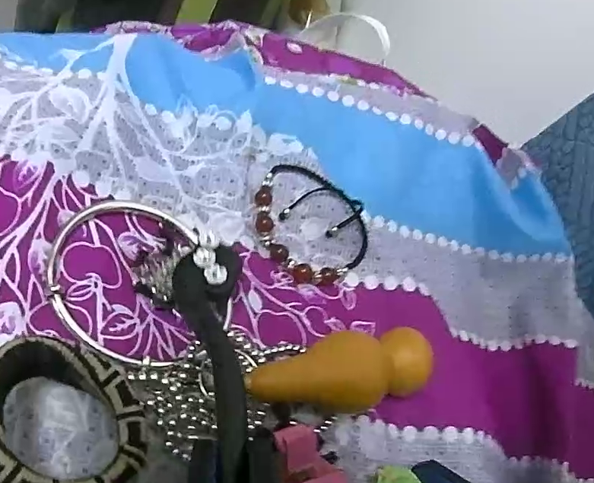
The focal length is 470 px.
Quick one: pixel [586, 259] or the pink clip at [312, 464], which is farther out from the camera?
pixel [586, 259]

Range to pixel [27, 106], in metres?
0.155

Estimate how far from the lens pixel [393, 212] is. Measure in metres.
0.252

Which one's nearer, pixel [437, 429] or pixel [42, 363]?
pixel [42, 363]

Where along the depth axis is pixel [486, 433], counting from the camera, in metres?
0.189

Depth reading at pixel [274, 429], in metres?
0.138

